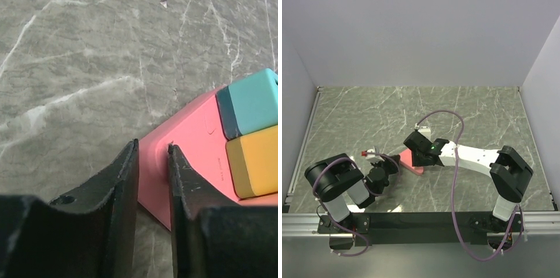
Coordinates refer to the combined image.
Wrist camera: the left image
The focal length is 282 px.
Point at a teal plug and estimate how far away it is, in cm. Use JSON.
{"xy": [258, 102], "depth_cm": 19.2}
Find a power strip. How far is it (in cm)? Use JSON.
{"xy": [189, 136], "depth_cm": 17.5}
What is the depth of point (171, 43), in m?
0.271
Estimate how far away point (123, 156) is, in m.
0.120
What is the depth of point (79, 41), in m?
0.205
